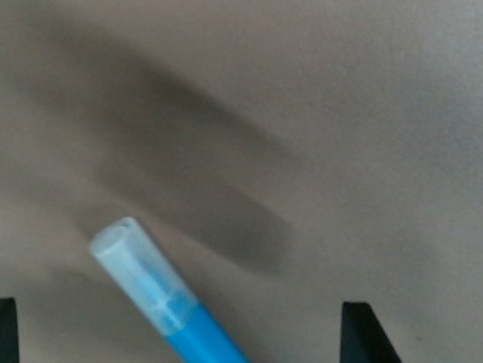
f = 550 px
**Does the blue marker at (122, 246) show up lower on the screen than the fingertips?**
no

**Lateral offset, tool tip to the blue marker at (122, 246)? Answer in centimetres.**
left by 1.9 centimetres

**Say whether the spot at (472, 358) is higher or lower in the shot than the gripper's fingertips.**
lower

